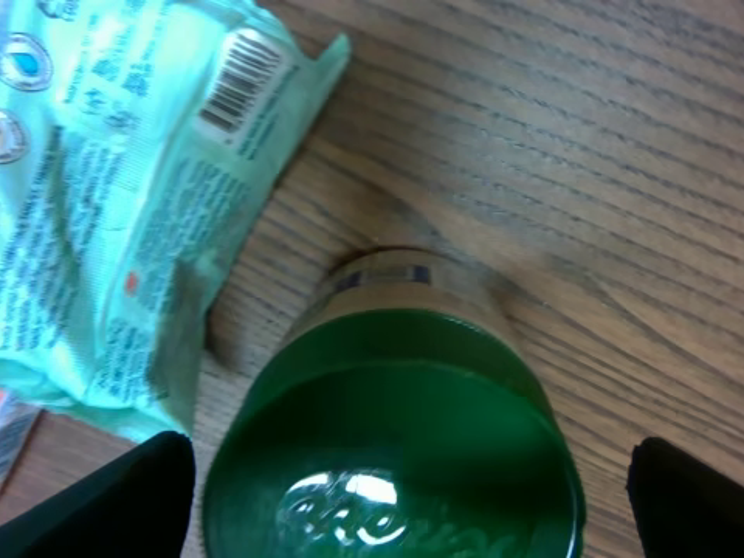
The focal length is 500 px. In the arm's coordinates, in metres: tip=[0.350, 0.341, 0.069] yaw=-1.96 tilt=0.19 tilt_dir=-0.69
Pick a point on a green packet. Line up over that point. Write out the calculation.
Green packet: pixel (154, 98)
Going straight down, the gripper lands at: (422, 461)
Gap right in the image ≈ -0.064 m
Gap up in the image ≈ 0.069 m
Image right, in the arm's axes = (cos(yaw), sin(yaw)) = (cos(-1.96), sin(-1.96)) = (-0.379, -0.925)
Image up, in the arm's axes = (-sin(yaw), cos(yaw)) = (0.925, -0.379)
Move = gap right * image right + gap up * image up = -0.064 * (-0.379, -0.925) + 0.069 * (0.925, -0.379) = (0.088, 0.033) m
Goal = tip + move = (0.350, 0.341) + (0.088, 0.033) = (0.438, 0.374) m
Distance to move = sqrt(0.088^2 + 0.033^2) = 0.094 m
Lined up already (within 0.02 m)? 0.094 >= 0.02, so no
